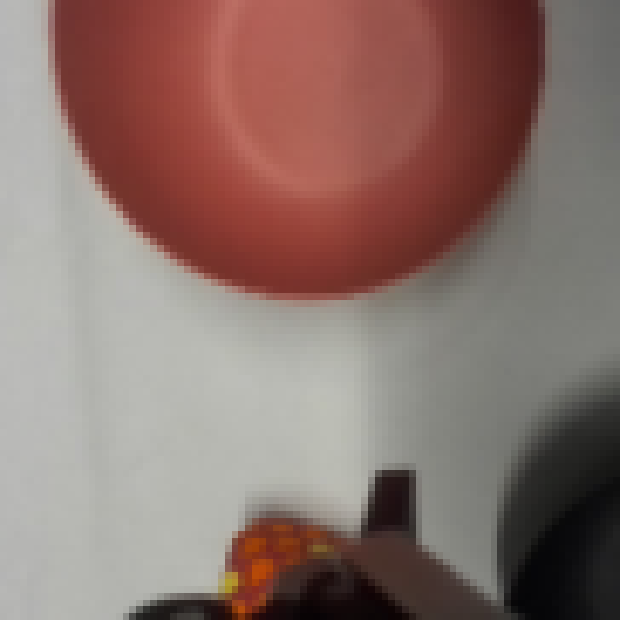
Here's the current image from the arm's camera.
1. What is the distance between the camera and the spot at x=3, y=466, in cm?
42.2
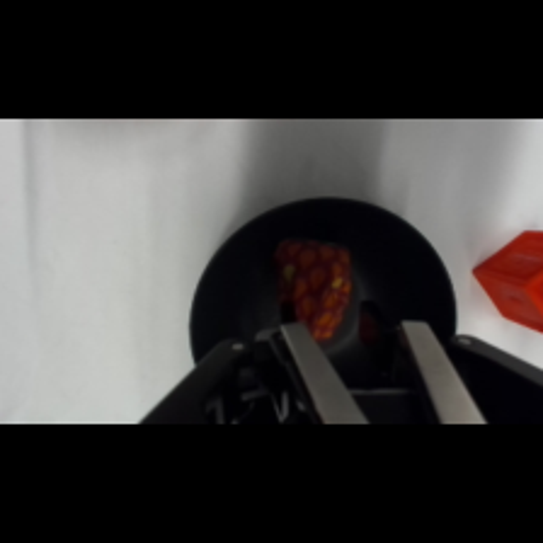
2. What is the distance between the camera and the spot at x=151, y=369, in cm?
25.6
